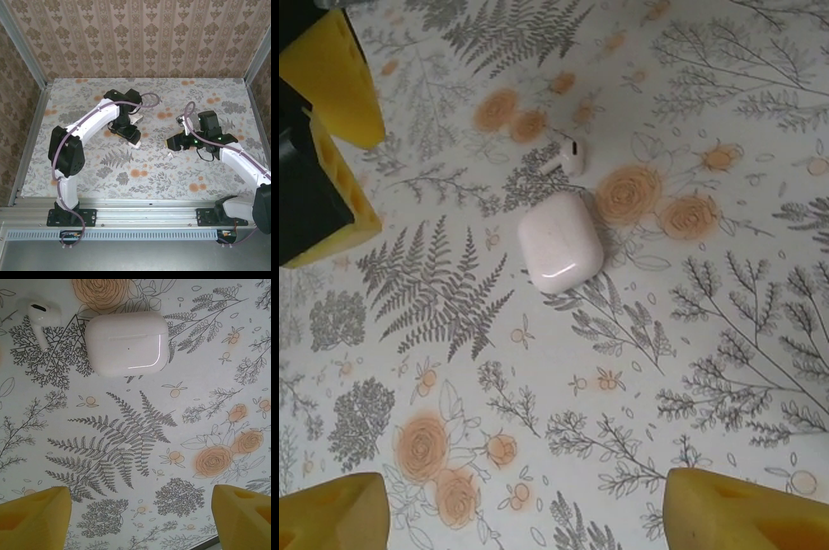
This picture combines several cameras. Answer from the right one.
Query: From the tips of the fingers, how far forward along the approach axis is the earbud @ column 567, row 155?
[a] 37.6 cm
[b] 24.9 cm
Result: b
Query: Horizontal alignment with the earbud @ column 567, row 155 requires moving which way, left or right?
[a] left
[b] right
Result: b
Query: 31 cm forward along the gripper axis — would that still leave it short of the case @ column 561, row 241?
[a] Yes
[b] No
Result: b
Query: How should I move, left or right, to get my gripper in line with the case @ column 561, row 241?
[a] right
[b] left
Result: a
